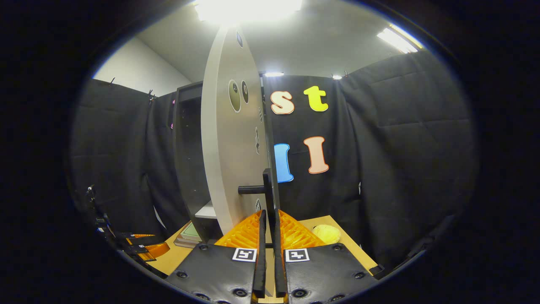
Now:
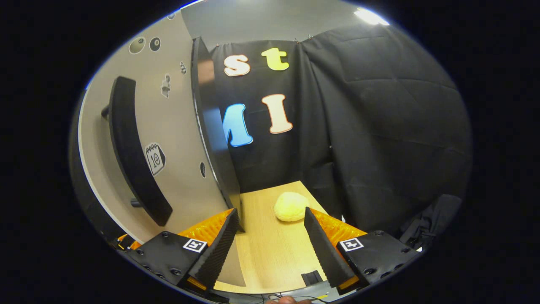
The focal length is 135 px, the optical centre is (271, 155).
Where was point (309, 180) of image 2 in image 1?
[337, 214]
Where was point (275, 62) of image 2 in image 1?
[316, 102]
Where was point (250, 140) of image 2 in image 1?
[291, 178]
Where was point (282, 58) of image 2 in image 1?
[321, 98]
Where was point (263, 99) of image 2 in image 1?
[305, 141]
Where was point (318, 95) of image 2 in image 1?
[353, 138]
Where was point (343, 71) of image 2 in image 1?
[375, 116]
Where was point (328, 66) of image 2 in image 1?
[363, 109]
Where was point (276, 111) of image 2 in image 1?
[315, 153]
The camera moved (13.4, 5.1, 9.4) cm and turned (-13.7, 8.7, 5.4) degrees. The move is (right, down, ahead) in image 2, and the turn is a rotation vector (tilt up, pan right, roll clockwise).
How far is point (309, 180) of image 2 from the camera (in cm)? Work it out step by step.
Same point in image 1: (337, 214)
Lens distortion: too large to triangulate
Depth by eye ≈ 96.3 cm
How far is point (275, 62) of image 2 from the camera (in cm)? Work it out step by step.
Same point in image 1: (316, 102)
Lens distortion: too large to triangulate
Depth by eye ≈ 78.6 cm
